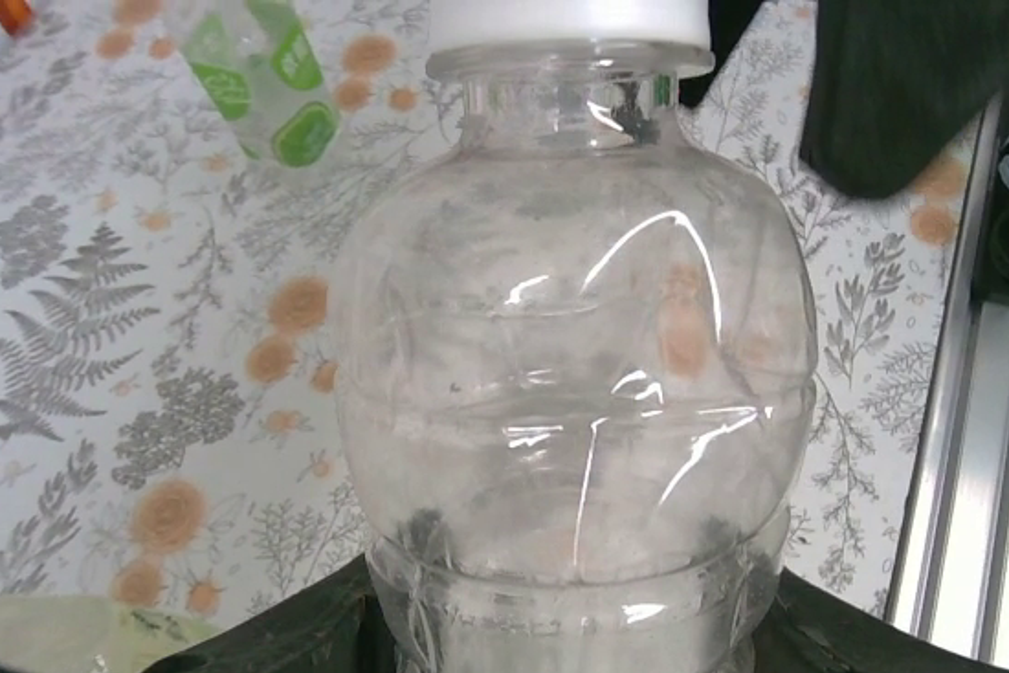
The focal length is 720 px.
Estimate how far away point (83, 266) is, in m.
0.467
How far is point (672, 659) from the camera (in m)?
0.075
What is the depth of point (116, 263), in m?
0.467
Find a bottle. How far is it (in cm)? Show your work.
Pixel: (250, 55)
Edges: (213, 100), (308, 44)
Span in pixels = √((308 − 213)² + (100 − 44)²) = 110 px
Actual span ≈ 6.4 cm
Distance = focal length × actual span ÷ span in pixels = 720 × 6.4 ÷ 110 = 41.9 cm
